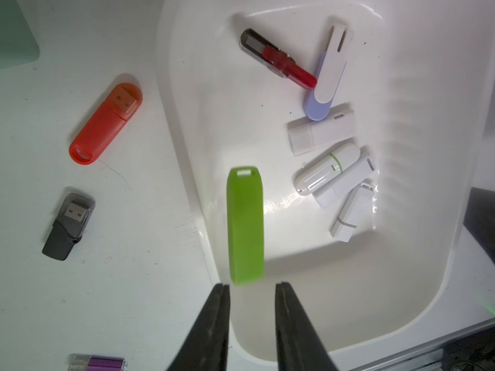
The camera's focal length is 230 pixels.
How long does the dark flash drive at (77,207) measure from end to end? (Unit: mm) Digits only.
Answer: 54
How far from the camera would you say the dark flash drive at (77,207) is? (Unit: mm) Digits only.
Answer: 168
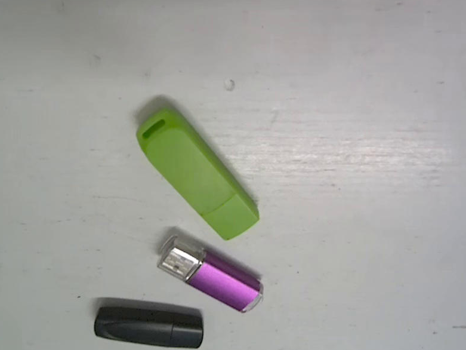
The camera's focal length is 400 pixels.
How long does the lime-green usb flash drive at (174,146) measure from end to end? (Unit: mm) Digits only.
Answer: 57
How far from the camera would you say the purple drive at (190,263) is? (Unit: mm) Digits only.
Answer: 174
